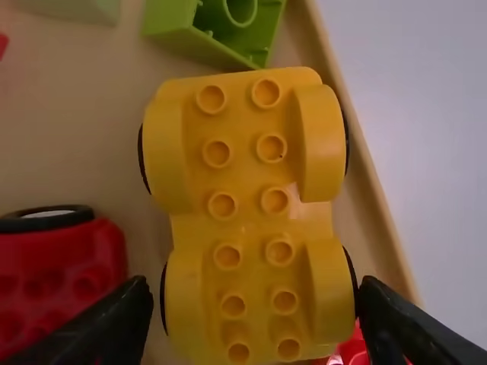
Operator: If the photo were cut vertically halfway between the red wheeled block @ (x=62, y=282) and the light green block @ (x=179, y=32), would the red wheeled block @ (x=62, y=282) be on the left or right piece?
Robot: left
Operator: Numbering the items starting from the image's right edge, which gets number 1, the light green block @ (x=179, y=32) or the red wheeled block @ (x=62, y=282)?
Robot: the light green block
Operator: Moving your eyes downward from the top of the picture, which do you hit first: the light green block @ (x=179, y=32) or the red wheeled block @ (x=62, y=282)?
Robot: the light green block
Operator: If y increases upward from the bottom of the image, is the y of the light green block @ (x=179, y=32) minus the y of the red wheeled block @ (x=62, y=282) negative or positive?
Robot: positive
